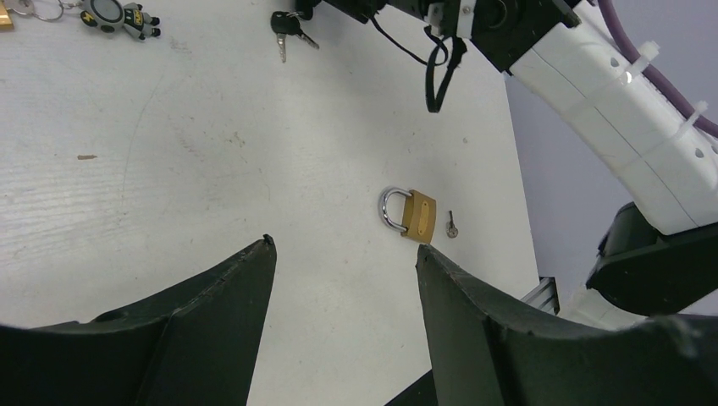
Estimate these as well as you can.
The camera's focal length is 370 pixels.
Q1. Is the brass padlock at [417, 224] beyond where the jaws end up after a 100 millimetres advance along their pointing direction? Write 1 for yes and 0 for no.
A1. 1

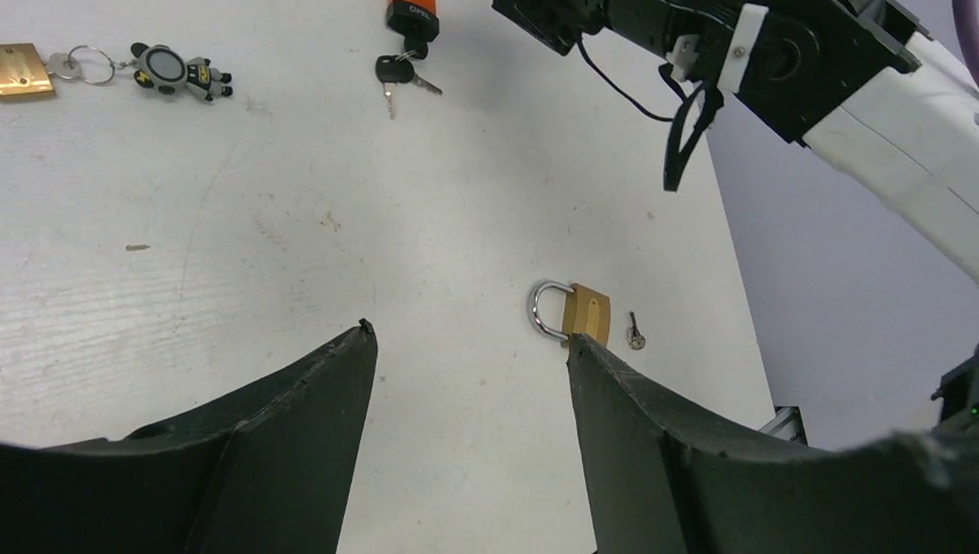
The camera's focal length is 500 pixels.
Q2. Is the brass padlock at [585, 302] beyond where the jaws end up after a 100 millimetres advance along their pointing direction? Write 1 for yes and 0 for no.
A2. 1

